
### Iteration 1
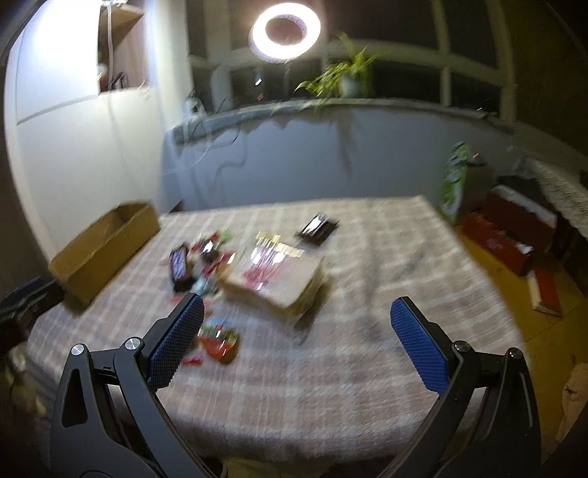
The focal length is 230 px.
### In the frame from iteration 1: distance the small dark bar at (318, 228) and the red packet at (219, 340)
21.9cm

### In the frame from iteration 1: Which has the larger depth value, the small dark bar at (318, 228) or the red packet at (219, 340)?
the small dark bar


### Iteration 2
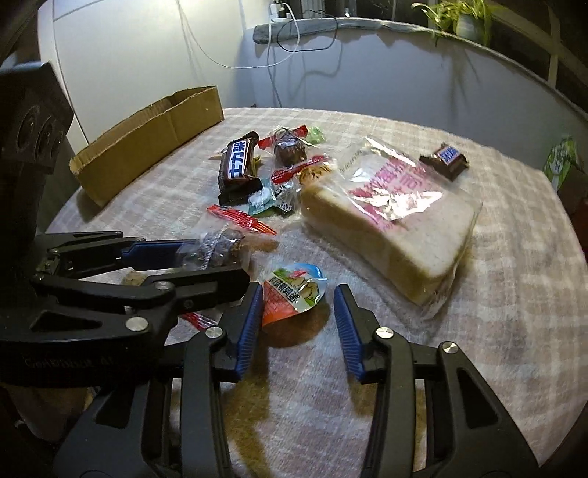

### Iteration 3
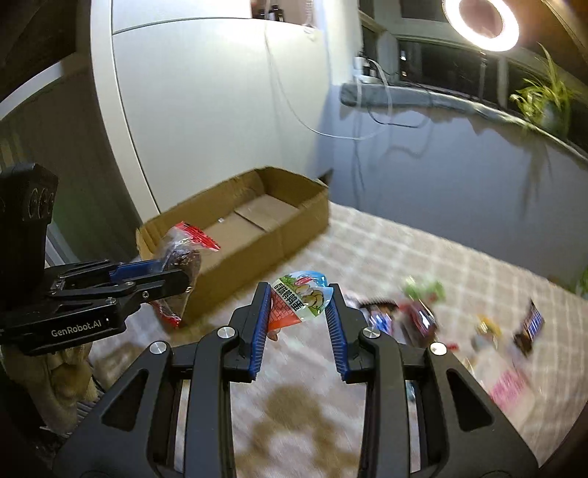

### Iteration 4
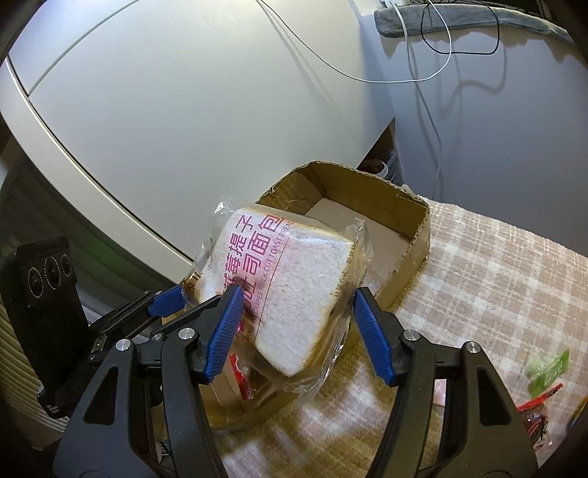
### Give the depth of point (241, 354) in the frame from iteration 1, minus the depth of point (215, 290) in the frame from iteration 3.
-3.6cm

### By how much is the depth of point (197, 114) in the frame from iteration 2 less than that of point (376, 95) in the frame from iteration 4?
19.6cm

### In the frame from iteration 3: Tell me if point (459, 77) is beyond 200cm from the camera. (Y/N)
N

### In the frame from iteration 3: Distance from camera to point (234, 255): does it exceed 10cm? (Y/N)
Y

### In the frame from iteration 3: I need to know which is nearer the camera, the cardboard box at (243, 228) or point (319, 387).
point (319, 387)

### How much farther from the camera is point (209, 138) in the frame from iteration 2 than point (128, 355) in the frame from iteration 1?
24.5cm

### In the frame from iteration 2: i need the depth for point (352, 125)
28.0cm

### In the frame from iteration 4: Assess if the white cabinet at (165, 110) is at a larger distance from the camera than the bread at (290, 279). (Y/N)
Y

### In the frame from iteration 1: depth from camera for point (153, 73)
61.6cm

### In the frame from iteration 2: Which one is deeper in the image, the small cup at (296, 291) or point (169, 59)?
point (169, 59)

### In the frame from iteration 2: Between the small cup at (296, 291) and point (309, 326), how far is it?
2.4cm

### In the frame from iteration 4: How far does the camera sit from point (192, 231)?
30.1cm

